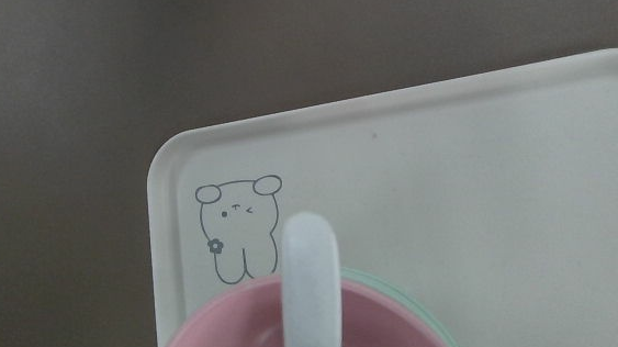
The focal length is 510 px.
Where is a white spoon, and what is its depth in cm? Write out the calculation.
Pixel: (312, 298)
Edge pixels: (282, 297), (340, 297)
Apparent size = 340 - 282 = 58 px
Actual size: about 1.7 cm
Depth = focal length * actual size / apparent size = 510 * 1.7 / 58 = 14.9 cm
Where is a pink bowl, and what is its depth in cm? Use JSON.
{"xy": [226, 343], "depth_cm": 23.0}
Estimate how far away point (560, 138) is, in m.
0.270
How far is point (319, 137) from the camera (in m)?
0.314
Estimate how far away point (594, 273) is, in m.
0.255
